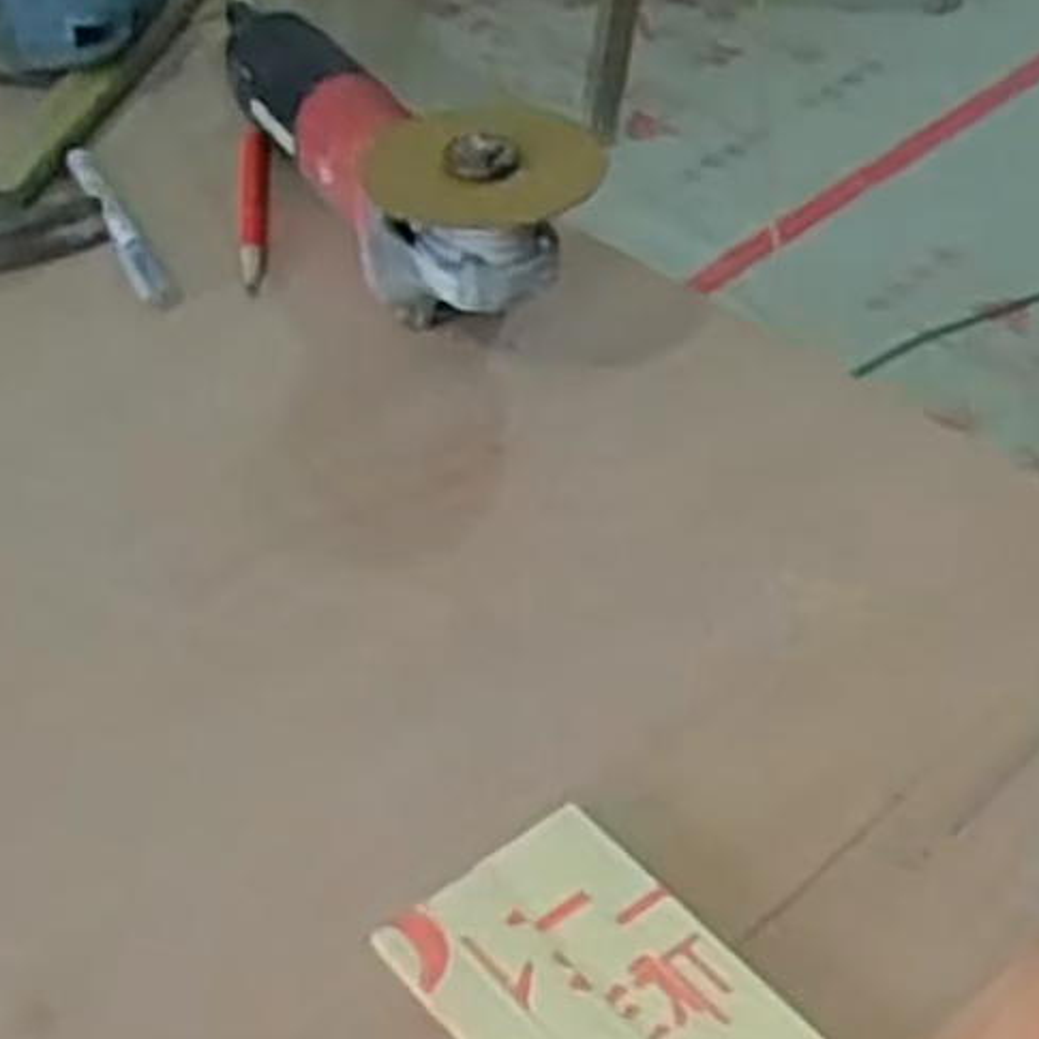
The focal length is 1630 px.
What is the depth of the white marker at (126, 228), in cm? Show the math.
Edge pixels: (74, 150), (165, 306)
Actual size across the line of sight ≈ 8.3 cm
Size in pixels = √((165 - 74)² + (306 - 150)²) = 181 px
Distance from the camera = focal length × actual size / size in pixels = 1630 × 8.3 / 181 = 74.7 cm
